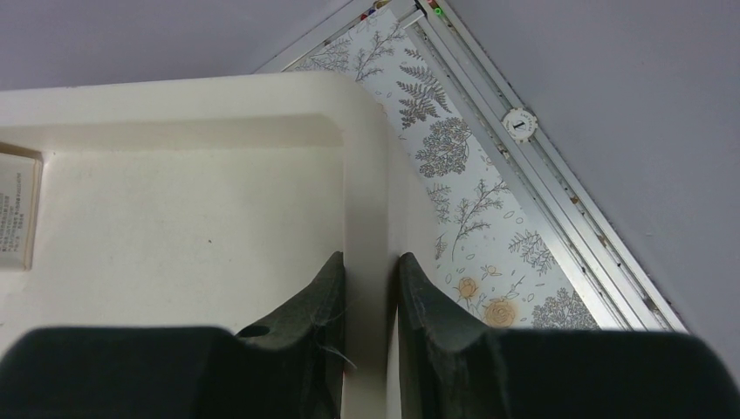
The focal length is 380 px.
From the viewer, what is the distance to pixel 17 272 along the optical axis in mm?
184

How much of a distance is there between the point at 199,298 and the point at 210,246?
24 mm

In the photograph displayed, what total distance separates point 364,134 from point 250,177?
68 mm

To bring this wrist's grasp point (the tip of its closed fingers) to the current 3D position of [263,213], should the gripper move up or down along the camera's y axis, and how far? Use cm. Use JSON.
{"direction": "up", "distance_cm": 1.8}

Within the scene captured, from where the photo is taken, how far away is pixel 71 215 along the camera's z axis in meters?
0.18

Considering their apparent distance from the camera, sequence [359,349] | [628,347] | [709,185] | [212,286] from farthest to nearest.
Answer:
[709,185], [212,286], [359,349], [628,347]

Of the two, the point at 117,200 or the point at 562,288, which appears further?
the point at 562,288

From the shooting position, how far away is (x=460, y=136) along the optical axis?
1.279ft

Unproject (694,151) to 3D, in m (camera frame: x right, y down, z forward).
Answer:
(0.307, -0.060, 0.357)

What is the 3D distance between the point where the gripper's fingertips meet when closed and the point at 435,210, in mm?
248

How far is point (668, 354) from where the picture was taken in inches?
1.26

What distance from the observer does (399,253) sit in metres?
0.14

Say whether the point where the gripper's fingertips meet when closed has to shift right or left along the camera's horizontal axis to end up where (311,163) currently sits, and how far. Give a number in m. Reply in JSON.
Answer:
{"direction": "left", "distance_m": 0.026}

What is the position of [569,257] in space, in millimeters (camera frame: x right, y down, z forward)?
(194, 44, 372)

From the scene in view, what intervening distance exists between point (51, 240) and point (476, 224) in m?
0.33

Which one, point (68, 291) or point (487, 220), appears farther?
point (487, 220)

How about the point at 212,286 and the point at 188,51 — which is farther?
the point at 188,51

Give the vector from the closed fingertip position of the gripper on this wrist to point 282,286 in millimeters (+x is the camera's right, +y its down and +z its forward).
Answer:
(-39, 13, 13)

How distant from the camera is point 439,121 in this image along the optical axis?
0.40 m

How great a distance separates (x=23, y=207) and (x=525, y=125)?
0.42 m

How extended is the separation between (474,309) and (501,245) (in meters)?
0.07

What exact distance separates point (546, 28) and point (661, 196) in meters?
0.21

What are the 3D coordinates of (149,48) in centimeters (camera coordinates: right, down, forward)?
(-22.0, -16.3, 36.7)

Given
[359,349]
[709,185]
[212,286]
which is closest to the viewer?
[359,349]

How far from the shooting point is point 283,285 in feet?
0.53

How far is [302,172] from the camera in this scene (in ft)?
0.54

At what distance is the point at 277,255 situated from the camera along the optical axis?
0.537ft
